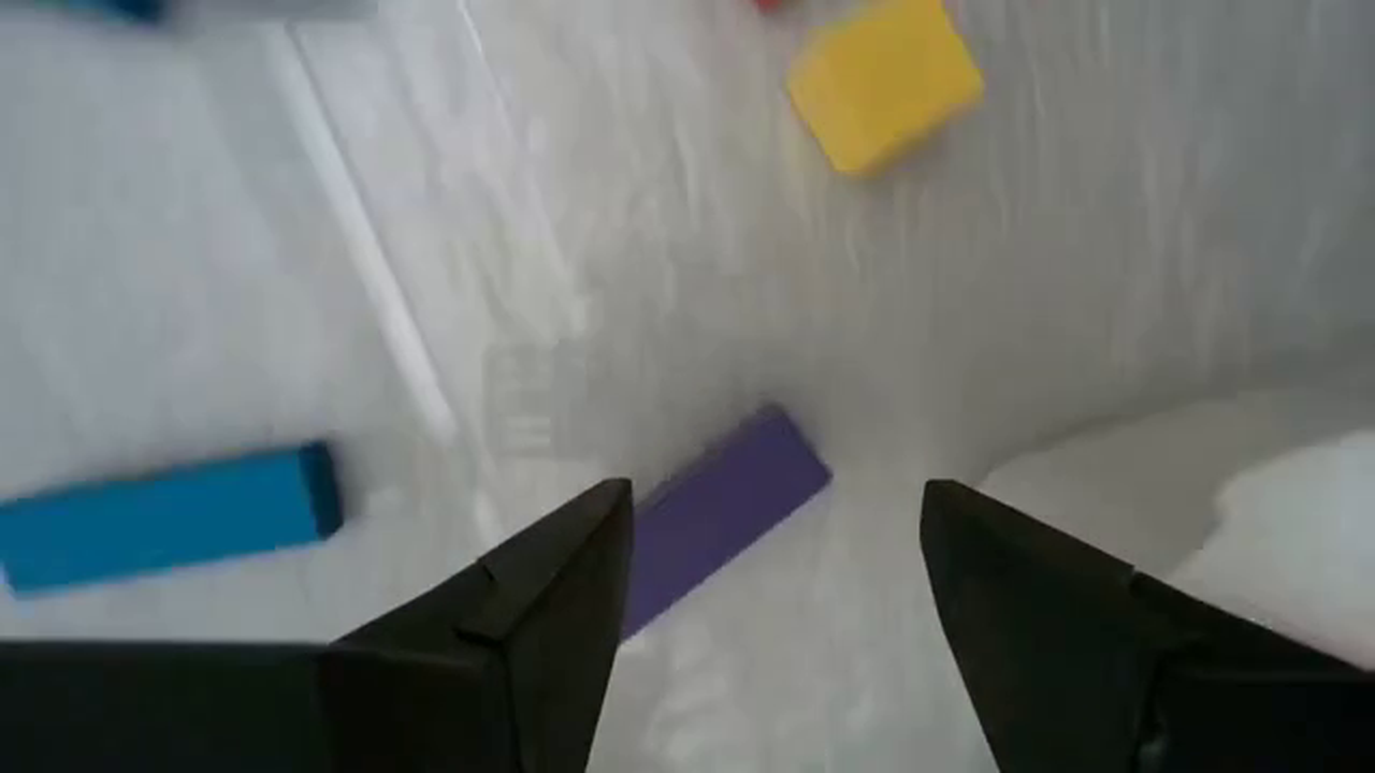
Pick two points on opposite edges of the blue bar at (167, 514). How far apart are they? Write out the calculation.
Real size: about 2.5 cm
Edge pixels: (159, 470), (177, 567)
Apparent size = sqrt((177 - 159)^2 + (567 - 470)^2) = 99 px
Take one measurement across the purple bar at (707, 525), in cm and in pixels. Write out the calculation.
Real size: about 2.6 cm
Edge pixels: (670, 478), (732, 558)
Apparent size = sqrt((732 - 670)^2 + (558 - 478)^2) = 101 px
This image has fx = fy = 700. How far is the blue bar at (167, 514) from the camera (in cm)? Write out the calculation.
Distance = focal length * real size / apparent size = 700 * 2.5 / 99 = 17.7 cm
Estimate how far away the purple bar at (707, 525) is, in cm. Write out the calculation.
Distance = focal length * real size / apparent size = 700 * 2.6 / 101 = 18.0 cm
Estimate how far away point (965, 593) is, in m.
0.090
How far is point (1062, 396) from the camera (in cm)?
19.5
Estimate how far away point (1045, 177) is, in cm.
18.6
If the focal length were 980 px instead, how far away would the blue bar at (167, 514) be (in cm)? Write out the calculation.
Distance = focal length * real size / apparent size = 980 * 2.5 / 99 = 24.7 cm
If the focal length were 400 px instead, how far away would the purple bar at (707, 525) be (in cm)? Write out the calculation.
Distance = focal length * real size / apparent size = 400 * 2.6 / 101 = 10.3 cm
